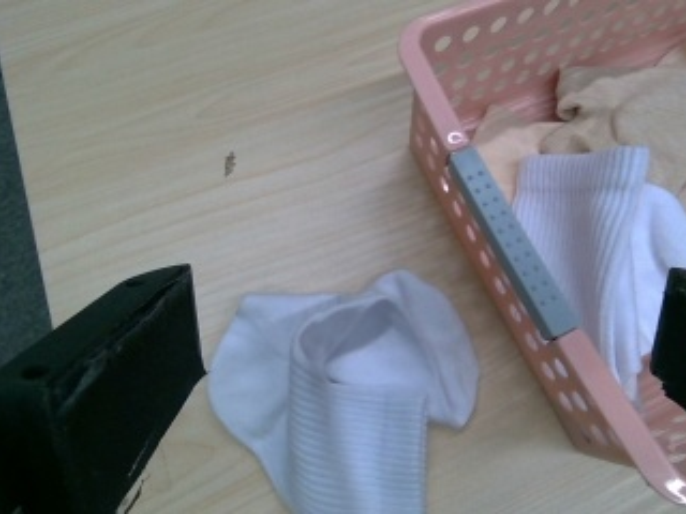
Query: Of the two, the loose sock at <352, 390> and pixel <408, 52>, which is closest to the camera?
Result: Pixel <408, 52> is nearer the lens.
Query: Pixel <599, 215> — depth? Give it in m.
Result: Around 0.204 meters.
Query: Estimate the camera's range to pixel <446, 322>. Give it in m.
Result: It's 0.229 meters away.
